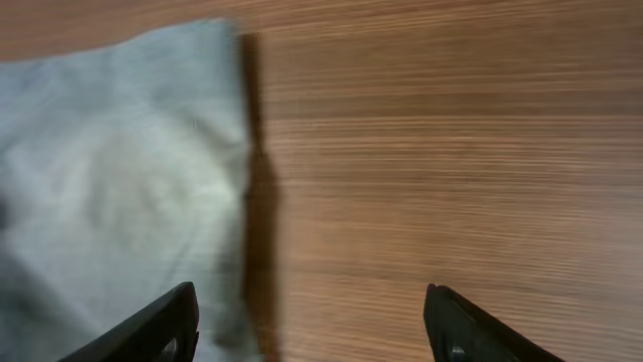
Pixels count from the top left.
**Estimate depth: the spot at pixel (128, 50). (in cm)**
21.8

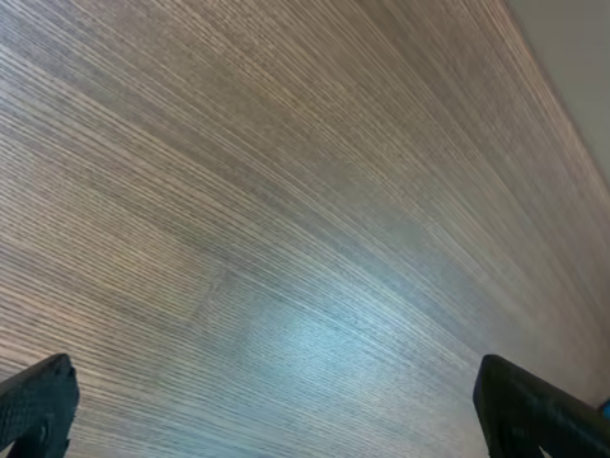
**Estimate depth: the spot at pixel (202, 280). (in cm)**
24.4

